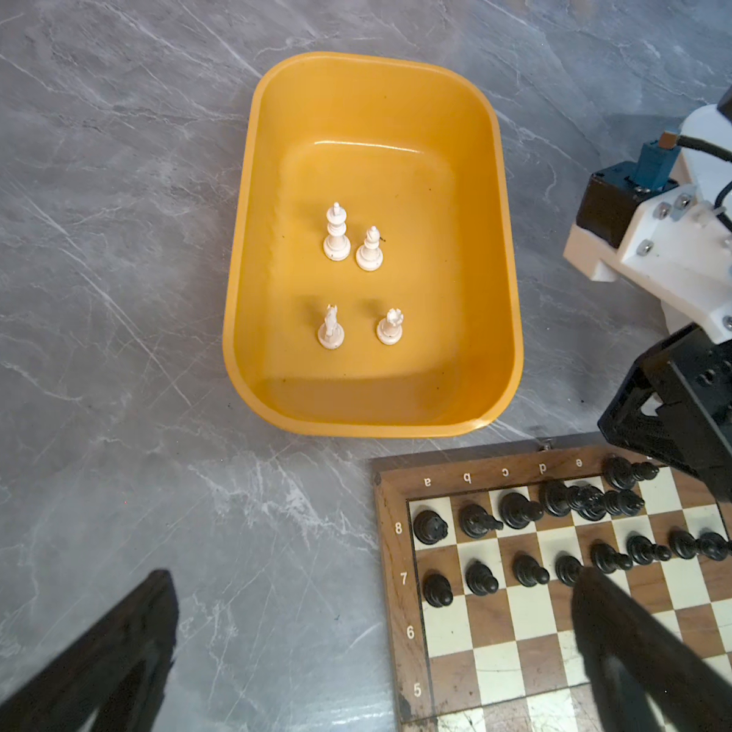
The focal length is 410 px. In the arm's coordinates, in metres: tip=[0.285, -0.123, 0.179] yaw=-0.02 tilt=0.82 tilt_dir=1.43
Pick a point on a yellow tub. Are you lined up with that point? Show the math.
Yellow tub: at (243, 254)
Where the gripper would land, going straight down: (338, 549)
Offset right in the image ≈ -0.060 m
Offset up in the image ≈ 0.147 m
Image right, in the arm's axes = (cos(yaw), sin(yaw)) = (cos(-0.02), sin(-0.02)) = (1.000, -0.020)
Image up, in the arm's axes = (-sin(yaw), cos(yaw)) = (0.020, 1.000)
Move = offset right × image right + offset up × image up = -0.060 × (1.000, -0.020) + 0.147 × (0.020, 1.000) = (-0.057, 0.148) m
Goal = tip + move = (0.285, -0.123) + (-0.057, 0.148) = (0.228, 0.025) m
Distance to move = √((-0.057)² + 0.148²) = 0.159 m
Lined up (within 0.02 m)? 0.159 ≥ 0.02, so no
